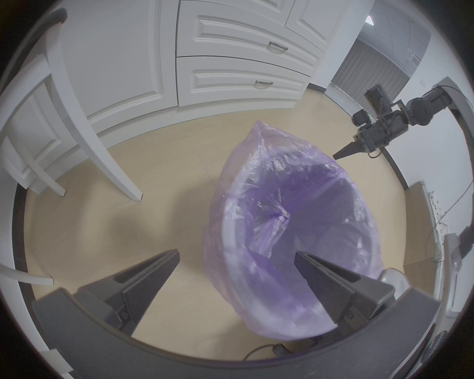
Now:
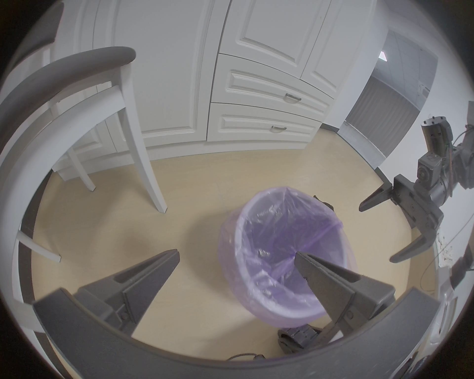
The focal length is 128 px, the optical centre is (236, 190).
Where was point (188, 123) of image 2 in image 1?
[152, 87]
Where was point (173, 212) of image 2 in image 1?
[151, 198]
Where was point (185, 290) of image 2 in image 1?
[182, 288]
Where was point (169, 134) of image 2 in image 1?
[132, 106]
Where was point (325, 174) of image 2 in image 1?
[318, 133]
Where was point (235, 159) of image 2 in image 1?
[217, 123]
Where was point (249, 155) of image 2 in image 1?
[232, 117]
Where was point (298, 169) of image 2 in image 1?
[289, 129]
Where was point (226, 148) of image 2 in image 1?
[204, 112]
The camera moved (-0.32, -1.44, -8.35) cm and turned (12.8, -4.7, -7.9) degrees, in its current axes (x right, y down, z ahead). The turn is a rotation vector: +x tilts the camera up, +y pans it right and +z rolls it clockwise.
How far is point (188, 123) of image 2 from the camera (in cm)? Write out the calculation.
In image 1: (152, 87)
Lens distortion: too large to triangulate
Estimated depth ≈ 46.7 cm
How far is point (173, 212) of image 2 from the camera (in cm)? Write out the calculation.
In image 1: (151, 198)
Lens distortion: too large to triangulate
Estimated depth ≈ 42.0 cm
